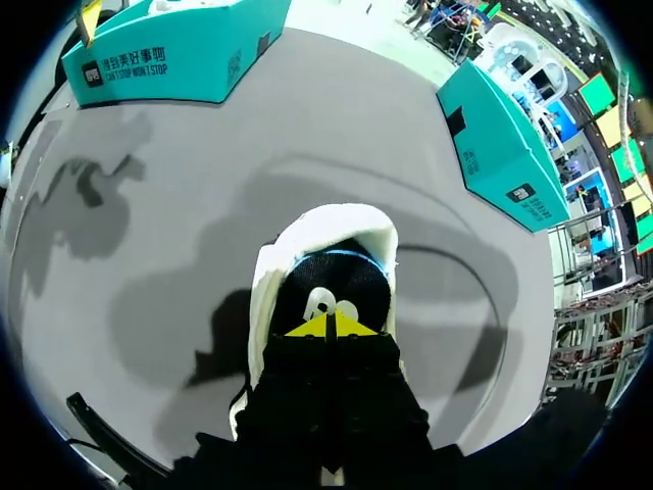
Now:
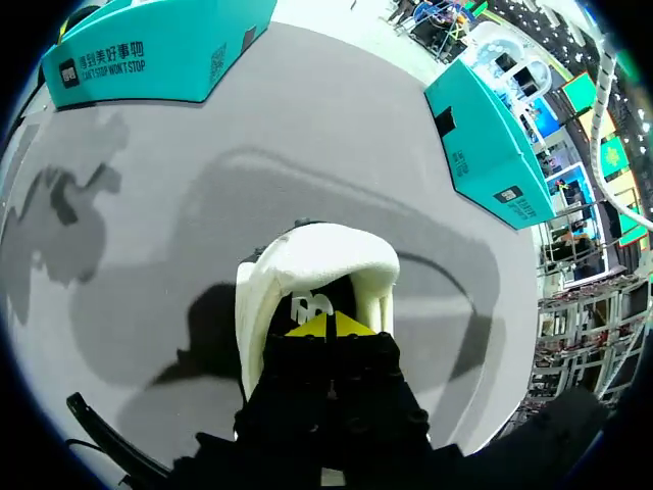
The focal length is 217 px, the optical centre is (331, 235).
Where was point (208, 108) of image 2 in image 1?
[227, 109]
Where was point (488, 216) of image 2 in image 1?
[501, 216]
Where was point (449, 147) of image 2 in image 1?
[460, 146]
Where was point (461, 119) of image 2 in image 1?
[471, 118]
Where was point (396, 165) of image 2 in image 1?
[407, 163]
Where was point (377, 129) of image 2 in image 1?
[388, 128]
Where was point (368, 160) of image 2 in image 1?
[379, 157]
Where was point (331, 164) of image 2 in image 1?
[342, 161]
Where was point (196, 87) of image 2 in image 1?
[215, 89]
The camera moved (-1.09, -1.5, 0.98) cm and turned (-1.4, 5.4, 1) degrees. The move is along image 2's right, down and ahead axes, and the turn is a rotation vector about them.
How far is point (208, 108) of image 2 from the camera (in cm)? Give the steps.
Match in image 1: (227, 109)
Lens distortion: too large to triangulate
Depth ≈ 18.9 cm
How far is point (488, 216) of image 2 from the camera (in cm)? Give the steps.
Match in image 1: (501, 216)
Lens distortion: too large to triangulate
Depth ≈ 37.2 cm
